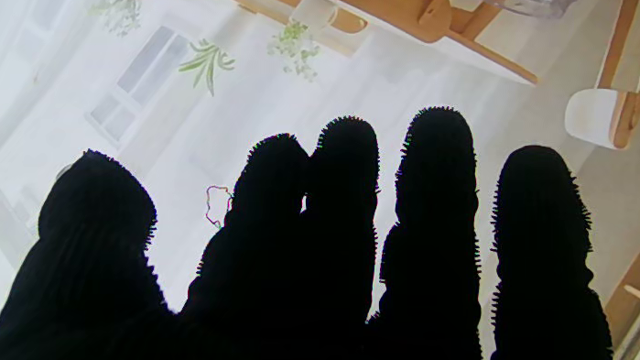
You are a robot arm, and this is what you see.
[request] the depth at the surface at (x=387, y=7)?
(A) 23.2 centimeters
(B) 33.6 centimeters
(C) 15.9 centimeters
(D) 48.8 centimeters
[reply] D
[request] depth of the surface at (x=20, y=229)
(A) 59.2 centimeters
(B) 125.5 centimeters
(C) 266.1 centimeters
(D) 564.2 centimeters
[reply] A
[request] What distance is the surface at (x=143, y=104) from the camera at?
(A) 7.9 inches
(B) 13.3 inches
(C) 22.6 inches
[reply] C
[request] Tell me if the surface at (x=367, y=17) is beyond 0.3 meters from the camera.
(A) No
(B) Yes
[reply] B
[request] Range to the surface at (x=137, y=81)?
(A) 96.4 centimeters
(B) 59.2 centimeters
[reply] B
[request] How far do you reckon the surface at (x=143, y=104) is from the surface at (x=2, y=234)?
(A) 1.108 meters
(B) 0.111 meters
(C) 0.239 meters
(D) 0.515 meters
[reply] C
